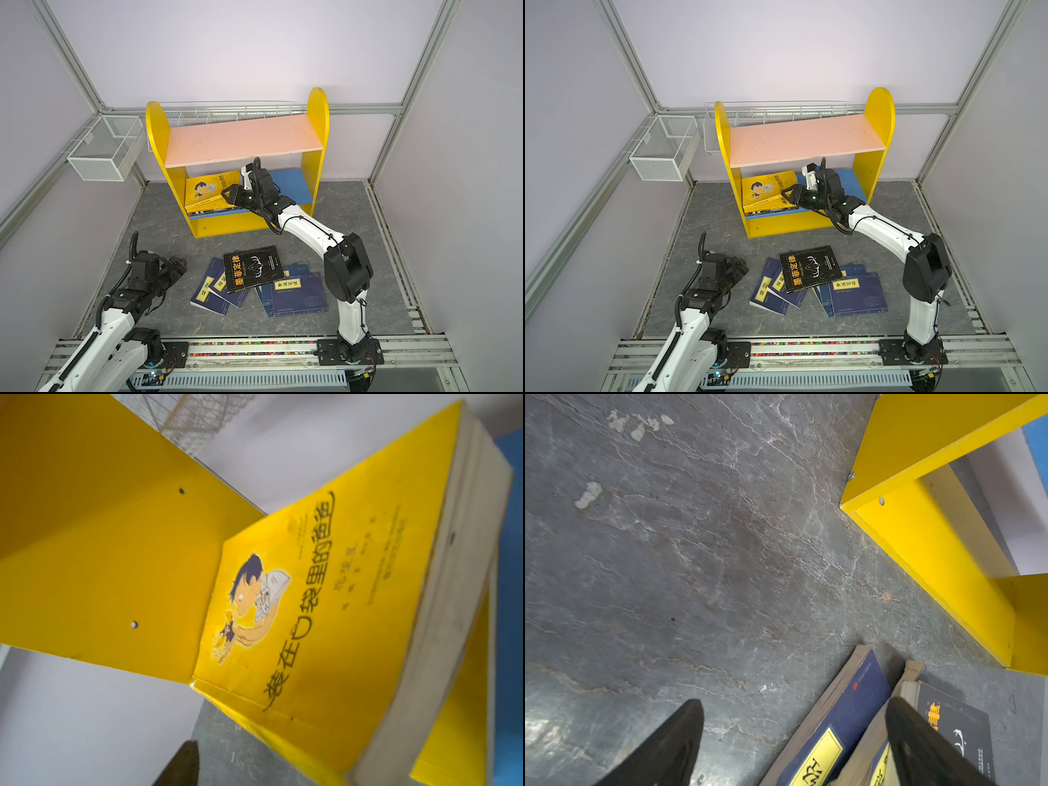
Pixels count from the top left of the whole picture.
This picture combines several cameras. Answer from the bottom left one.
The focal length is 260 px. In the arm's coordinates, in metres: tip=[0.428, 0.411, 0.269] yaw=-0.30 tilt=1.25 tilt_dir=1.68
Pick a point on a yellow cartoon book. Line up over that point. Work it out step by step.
Yellow cartoon book: pixel (323, 610)
Spot straight below the gripper: (394, 767)
Gap right in the picture: about 0.037 m, after correcting for the viewing angle (in raw pixels, the point is left of the landing spot)
Gap up in the picture: about 0.043 m
Picture right, in the arm's axes = (cos(yaw), sin(yaw)) = (cos(-0.30), sin(-0.30)) = (0.955, -0.296)
Picture up, in the arm's axes = (-sin(yaw), cos(yaw)) = (0.296, 0.955)
Move = gap right * picture right + gap up * picture up = 0.037 * (0.955, -0.296) + 0.043 * (0.296, 0.955) = (0.048, 0.030) m
New position = tip + move = (0.428, 0.411) + (0.048, 0.030) = (0.476, 0.441) m
Distance to move = sqrt(0.048^2 + 0.030^2) = 0.057 m
Lined up before the move (within 0.02 m)? 0.057 >= 0.02, so no
